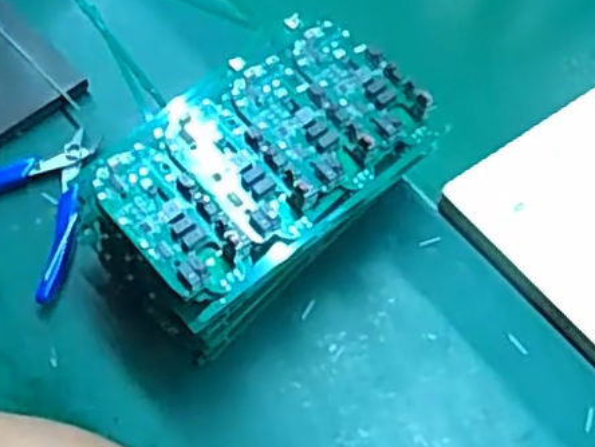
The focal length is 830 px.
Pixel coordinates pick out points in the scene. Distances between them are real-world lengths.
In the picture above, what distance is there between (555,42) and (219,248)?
71.7 cm

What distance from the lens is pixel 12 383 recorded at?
19.16 inches

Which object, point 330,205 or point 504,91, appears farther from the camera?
point 504,91

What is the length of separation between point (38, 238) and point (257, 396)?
179mm

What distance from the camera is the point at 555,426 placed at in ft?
1.56

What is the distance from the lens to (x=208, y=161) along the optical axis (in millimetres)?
460

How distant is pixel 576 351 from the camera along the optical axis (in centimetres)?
49.7

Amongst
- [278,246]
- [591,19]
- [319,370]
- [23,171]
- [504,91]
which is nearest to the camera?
[278,246]

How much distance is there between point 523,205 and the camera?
0.54 meters

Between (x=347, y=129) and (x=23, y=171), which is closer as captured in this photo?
(x=347, y=129)

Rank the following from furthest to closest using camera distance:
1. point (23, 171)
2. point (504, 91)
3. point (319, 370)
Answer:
point (504, 91), point (23, 171), point (319, 370)

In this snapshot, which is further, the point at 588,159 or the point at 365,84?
the point at 588,159

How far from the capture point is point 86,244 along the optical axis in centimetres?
52.4

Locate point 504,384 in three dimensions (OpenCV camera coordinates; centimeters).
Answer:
(12.1, 9.4, 48.9)

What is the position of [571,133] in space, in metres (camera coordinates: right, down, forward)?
(0.185, -0.061, 0.556)

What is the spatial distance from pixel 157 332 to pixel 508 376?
208 mm

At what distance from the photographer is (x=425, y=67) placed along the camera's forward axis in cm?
110.7

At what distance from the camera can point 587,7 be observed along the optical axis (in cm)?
94.1

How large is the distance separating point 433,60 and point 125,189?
74.2 centimetres

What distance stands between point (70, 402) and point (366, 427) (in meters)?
0.17

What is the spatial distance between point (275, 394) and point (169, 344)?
0.07 m

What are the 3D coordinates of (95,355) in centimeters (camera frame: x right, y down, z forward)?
(-11.8, 7.7, 49.6)

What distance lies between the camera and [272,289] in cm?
51.4
